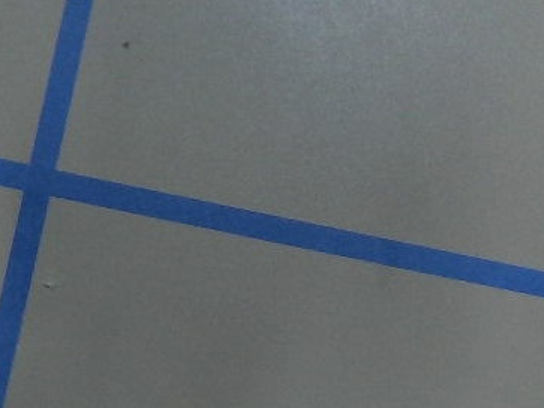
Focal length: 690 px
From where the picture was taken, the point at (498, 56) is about 277 mm away.
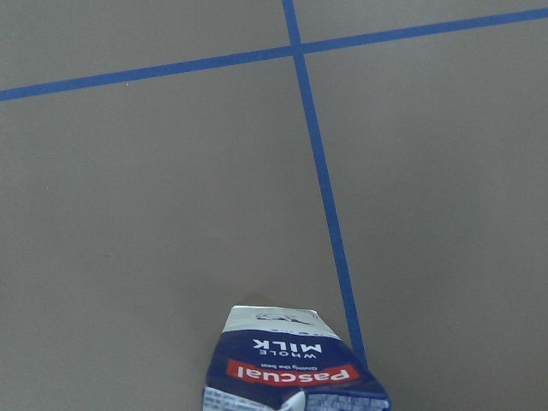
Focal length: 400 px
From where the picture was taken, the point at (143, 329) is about 340 mm away.
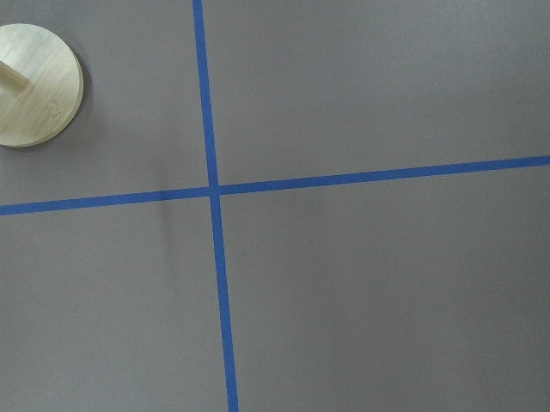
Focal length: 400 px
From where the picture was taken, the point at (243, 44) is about 422 mm away.
